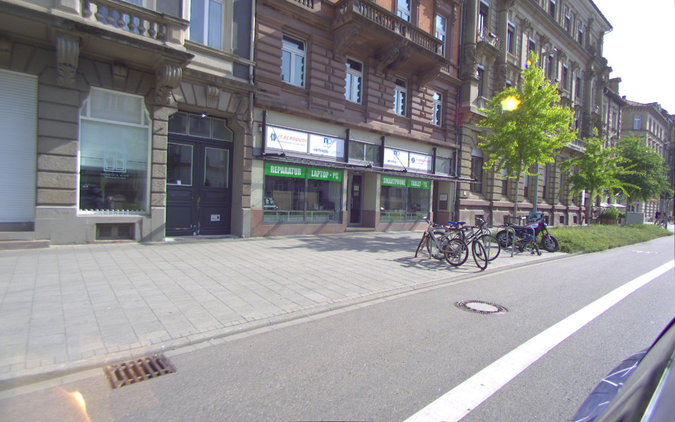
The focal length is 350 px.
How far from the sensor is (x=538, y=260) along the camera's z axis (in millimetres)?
9995

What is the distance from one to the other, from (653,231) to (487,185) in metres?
10.7

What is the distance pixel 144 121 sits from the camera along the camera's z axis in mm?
9714

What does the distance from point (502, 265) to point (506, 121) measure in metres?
9.15

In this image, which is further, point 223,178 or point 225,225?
point 223,178

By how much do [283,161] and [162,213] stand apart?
422cm

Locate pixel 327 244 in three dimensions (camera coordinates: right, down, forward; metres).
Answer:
(-0.16, 1.12, 10.68)

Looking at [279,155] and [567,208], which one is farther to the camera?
[567,208]

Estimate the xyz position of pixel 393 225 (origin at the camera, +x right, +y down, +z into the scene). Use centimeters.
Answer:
(278, 83, 1590)

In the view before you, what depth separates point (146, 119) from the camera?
9810 mm

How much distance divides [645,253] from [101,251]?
17.5 metres

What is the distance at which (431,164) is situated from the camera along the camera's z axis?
17.5 m

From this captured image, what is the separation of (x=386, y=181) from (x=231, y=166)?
22.9ft

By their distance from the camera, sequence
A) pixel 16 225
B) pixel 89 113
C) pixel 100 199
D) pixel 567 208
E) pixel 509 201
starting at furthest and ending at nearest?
pixel 567 208 → pixel 509 201 → pixel 100 199 → pixel 89 113 → pixel 16 225

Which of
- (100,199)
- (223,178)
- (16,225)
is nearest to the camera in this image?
(16,225)

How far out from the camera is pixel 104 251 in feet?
26.3

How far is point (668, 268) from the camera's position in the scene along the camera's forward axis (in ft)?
30.4

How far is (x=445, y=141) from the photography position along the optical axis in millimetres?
17824

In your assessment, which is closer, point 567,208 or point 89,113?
point 89,113

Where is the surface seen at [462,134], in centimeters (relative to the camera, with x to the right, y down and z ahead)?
(707, -381, 1908)

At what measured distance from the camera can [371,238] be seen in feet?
41.8

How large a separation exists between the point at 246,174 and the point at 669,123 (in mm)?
75606

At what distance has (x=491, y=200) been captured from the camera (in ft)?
70.6
